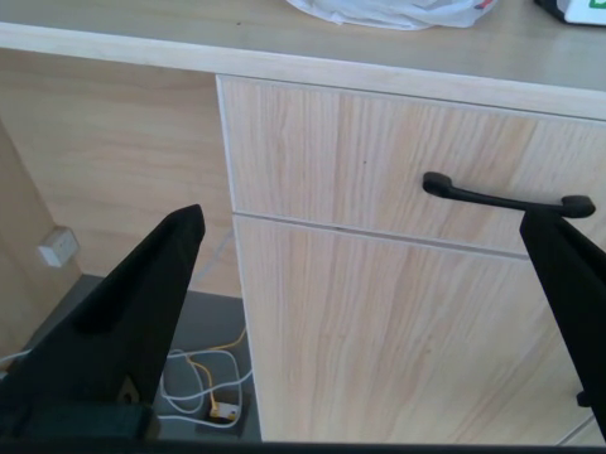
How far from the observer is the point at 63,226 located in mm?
1300

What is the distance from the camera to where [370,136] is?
1.004 ft

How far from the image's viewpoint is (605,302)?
0.086 meters

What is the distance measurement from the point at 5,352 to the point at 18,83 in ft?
2.333

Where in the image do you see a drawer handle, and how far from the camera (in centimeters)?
(506,199), 30.1 centimeters

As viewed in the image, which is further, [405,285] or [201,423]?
[201,423]

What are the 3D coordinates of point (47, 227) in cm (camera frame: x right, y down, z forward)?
(-72.8, 0.3, 125.8)

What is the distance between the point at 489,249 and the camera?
35.3cm

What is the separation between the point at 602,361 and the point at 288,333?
0.442 meters

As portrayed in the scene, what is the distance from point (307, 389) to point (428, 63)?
0.481 meters

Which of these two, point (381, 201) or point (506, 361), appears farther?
point (506, 361)

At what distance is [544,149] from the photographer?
28.3 cm

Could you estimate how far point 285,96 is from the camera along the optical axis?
0.299m

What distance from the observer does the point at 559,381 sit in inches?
18.36

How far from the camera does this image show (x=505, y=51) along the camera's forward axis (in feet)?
0.983

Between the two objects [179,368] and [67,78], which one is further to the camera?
[179,368]

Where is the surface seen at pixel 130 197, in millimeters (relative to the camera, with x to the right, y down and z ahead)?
(-458, -78, 1161)

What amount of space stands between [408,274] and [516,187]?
0.431 feet
